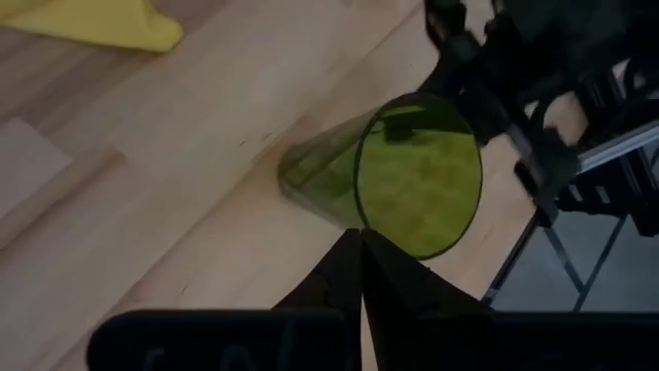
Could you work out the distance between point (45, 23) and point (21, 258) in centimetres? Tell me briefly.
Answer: 16 centimetres or so.
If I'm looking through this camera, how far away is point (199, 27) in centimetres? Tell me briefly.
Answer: 27 centimetres.
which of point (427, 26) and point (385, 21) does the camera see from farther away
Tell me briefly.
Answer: Point (385, 21) lies farther out.
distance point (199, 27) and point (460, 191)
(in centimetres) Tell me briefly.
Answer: It's about 24 centimetres.
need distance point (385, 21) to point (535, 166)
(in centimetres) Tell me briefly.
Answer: About 23 centimetres.
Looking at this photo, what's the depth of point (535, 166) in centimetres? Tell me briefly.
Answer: Point (535, 166) sits about 22 centimetres away.
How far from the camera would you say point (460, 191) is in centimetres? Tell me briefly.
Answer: I'd estimate 20 centimetres.
